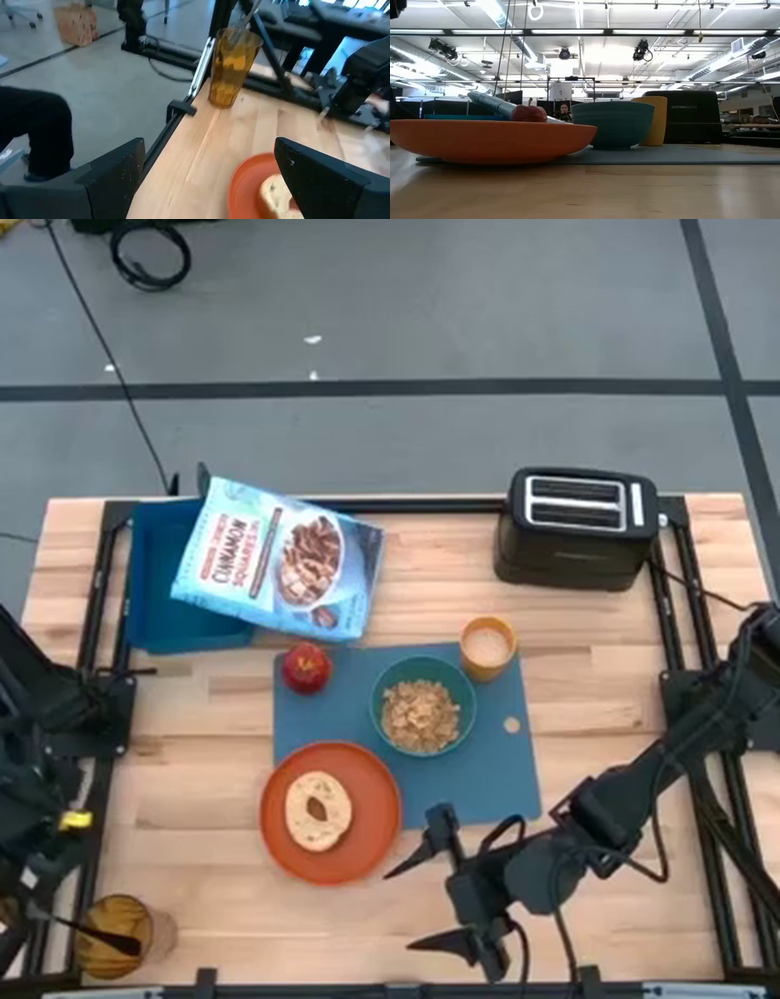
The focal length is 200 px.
**Question:** Going 3 inches along the direction the fingers point: short of the plate at pixel <244, 185> still? Yes or no?
**Answer:** yes

**Question:** Is the plate at pixel <244, 185> sitting left or right of the fingertips? Tell me briefly.
**Answer:** Right.

**Question:** The plate at pixel <244, 185> relative to the end effector axis, up/down, as seen from the wrist camera? Answer in a sentence.
**Answer:** Offset is 5.9 inches down.

